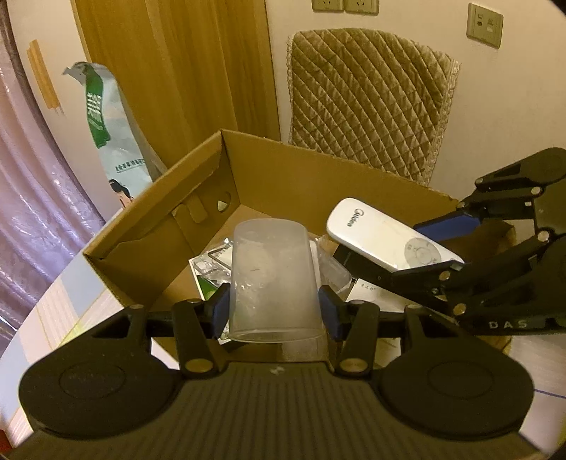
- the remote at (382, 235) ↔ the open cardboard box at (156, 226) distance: 8.6 in.
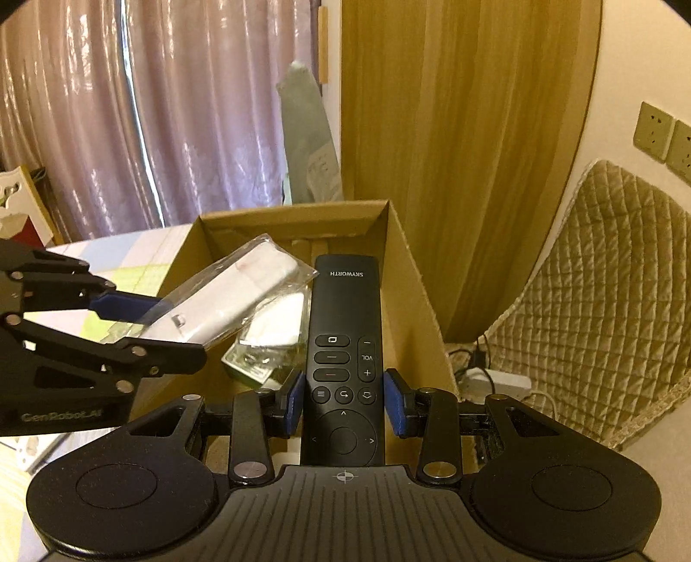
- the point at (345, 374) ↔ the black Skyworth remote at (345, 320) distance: 1.1 in.
